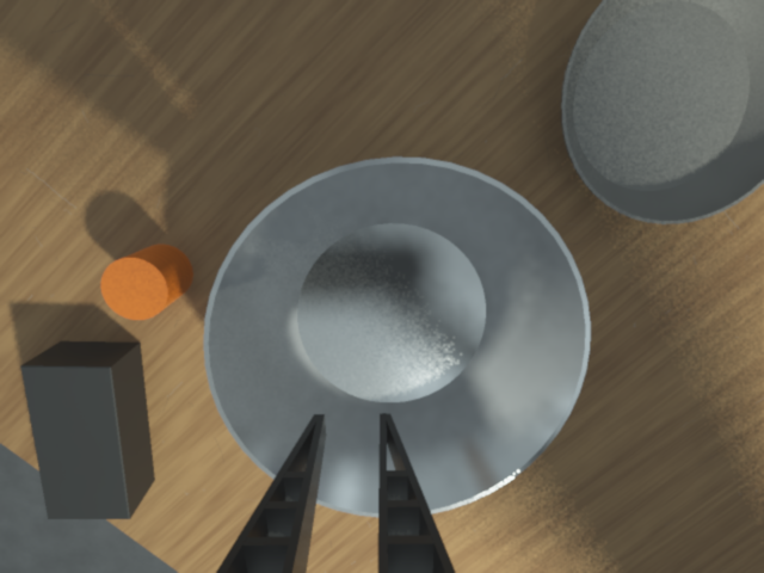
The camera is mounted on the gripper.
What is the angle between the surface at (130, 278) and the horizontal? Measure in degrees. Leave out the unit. 0
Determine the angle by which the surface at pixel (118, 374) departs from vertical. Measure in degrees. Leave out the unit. 0
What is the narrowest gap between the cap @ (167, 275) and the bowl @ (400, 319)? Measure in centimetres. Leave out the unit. 2.7
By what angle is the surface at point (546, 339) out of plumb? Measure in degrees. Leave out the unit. 30
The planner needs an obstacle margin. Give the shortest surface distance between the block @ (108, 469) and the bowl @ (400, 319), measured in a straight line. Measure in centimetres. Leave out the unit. 4.9
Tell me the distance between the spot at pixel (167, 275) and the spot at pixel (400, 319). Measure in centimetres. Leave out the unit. 9.3
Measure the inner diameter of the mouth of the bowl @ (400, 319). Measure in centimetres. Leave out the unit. 12.8
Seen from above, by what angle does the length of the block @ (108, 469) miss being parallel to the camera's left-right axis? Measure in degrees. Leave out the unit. 88
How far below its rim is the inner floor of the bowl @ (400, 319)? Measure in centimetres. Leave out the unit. 4.1
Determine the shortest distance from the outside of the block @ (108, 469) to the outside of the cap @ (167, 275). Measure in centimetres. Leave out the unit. 2.2
